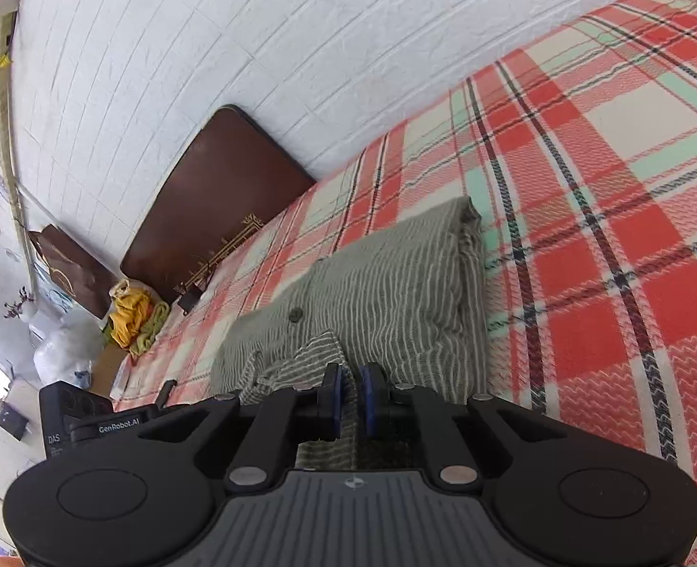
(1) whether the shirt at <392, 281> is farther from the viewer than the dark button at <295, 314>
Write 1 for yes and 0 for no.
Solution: 0
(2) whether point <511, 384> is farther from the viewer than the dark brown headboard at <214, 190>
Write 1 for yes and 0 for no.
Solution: 0
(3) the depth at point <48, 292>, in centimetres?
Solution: 153.7 cm
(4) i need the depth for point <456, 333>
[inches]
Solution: 6.0 in
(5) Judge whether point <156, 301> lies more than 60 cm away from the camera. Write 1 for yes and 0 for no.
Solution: 1
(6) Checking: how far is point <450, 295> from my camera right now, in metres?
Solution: 0.163 m
